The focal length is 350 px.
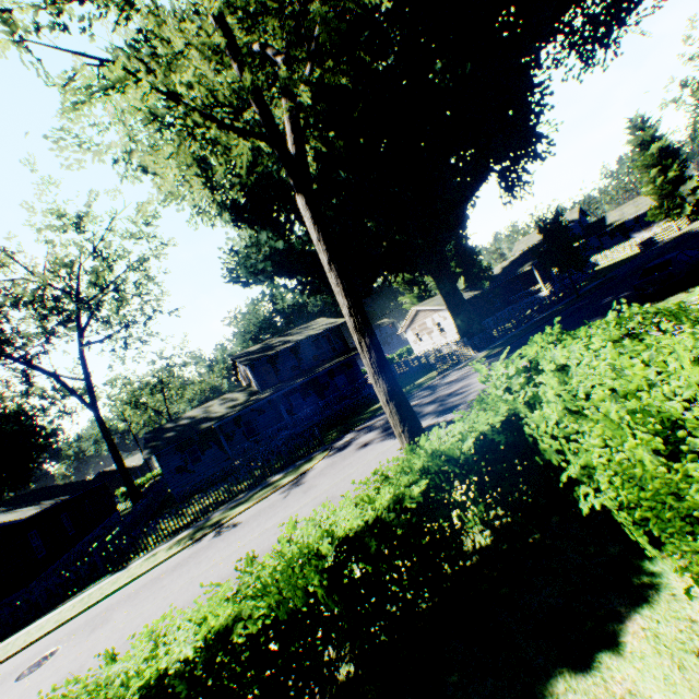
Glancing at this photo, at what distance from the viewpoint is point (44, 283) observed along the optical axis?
2880cm

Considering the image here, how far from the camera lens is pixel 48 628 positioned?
13570 millimetres

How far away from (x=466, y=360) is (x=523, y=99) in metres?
21.5

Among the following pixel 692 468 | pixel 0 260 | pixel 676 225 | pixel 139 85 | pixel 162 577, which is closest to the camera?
pixel 692 468

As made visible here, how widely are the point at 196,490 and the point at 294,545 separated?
28689 millimetres

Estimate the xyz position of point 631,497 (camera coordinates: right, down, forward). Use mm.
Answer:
(3141, 1647, 3889)

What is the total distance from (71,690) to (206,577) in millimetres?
8535

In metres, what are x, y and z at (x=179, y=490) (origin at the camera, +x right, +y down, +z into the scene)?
(-14.08, 11.72, 28.97)

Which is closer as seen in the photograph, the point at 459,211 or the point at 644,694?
the point at 644,694

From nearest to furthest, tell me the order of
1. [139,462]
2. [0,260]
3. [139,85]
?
[139,85] → [0,260] → [139,462]

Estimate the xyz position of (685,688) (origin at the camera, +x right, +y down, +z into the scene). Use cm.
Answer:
(311, 314, 324)

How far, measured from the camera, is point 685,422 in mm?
3176

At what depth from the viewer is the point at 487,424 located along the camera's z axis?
5.96 meters

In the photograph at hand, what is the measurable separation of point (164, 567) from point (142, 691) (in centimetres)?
1324

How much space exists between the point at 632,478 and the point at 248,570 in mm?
4897

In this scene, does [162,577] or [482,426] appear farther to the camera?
[162,577]

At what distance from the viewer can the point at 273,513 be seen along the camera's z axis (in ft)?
46.1

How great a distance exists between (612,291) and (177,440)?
35.6m

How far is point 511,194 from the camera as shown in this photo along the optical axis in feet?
113

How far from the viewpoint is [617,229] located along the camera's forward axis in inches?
2127

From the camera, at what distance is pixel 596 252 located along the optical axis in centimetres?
5656

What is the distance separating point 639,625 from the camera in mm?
3922

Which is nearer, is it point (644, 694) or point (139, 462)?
point (644, 694)
